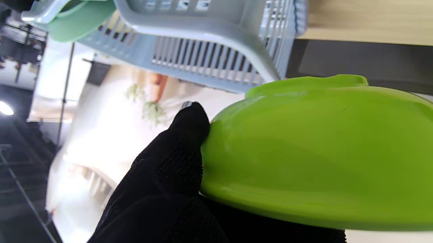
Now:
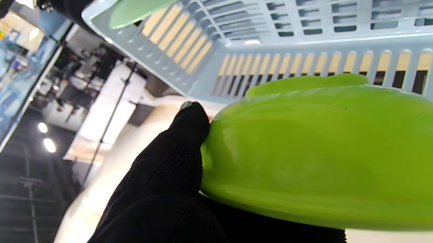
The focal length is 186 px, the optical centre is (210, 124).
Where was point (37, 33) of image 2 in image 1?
out of view
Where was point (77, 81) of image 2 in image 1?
[13, 30]
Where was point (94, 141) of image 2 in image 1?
[57, 100]
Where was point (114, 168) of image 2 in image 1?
[84, 127]
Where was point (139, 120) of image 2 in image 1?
[98, 80]
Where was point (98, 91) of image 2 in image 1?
[43, 42]
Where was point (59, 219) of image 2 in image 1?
[43, 176]
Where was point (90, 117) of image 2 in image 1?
[44, 74]
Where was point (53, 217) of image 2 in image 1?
[36, 176]
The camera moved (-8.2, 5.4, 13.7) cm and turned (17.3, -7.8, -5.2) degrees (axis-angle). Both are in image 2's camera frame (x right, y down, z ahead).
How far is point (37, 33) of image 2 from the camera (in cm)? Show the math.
Same point in image 1: out of view, so can't triangulate
Depth by eye ≈ 260.1 cm
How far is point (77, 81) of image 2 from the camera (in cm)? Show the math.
Same point in image 1: (13, 30)
Lens distortion: too large to triangulate
Depth by eye ≈ 316.2 cm
